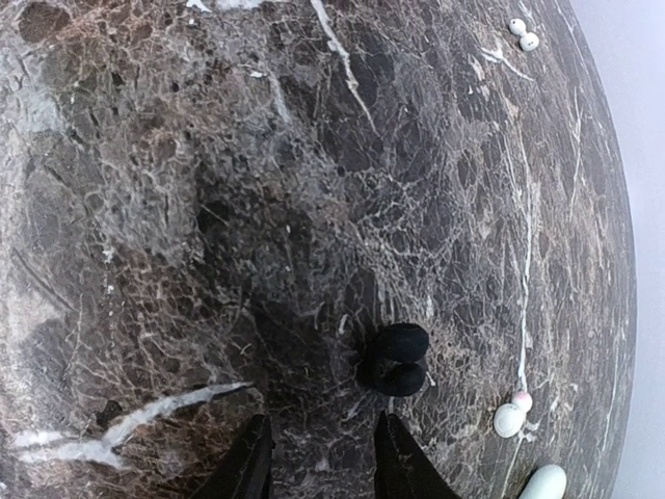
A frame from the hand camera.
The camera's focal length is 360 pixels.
the shared table located at (157, 157) depth value - 8.7 cm
pixel (586, 40) or pixel (274, 157) in front - pixel (274, 157)
deeper of pixel (419, 210) and pixel (104, 475) - pixel (419, 210)
